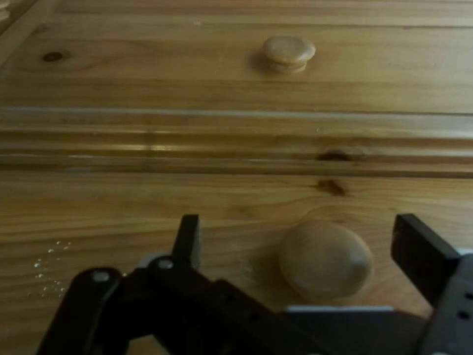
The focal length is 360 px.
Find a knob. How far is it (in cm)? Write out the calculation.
Location: (325, 260)
Opposite edges: (287, 231), (359, 289)
Apparent span = √((359 - 287)² + (289 - 231)²) = 92 px
Real span ≈ 4.6 cm
Distance from the camera = focal length · real span / apparent span = 360 · 4.6 / 92 = 18.0 cm
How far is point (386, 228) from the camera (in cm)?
21.1
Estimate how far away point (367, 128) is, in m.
0.26
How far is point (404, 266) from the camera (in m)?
0.15
